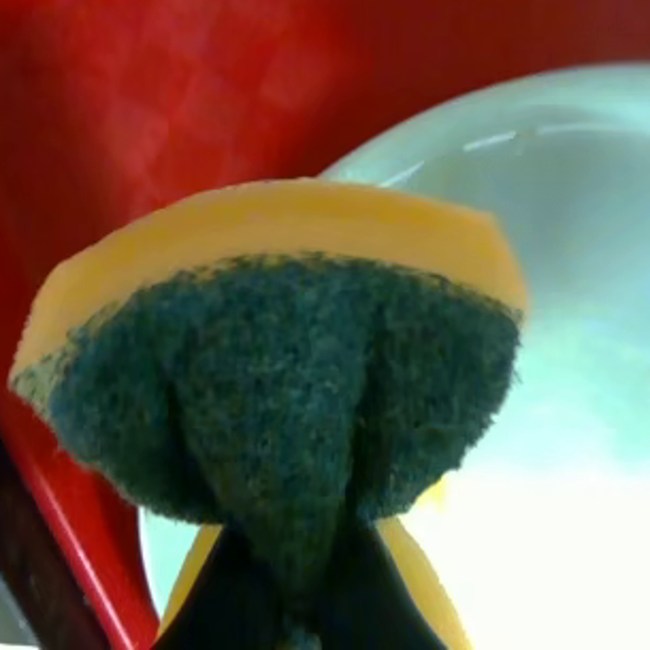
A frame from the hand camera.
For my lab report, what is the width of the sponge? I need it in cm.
4.0 cm.

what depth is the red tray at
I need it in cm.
14.0 cm.

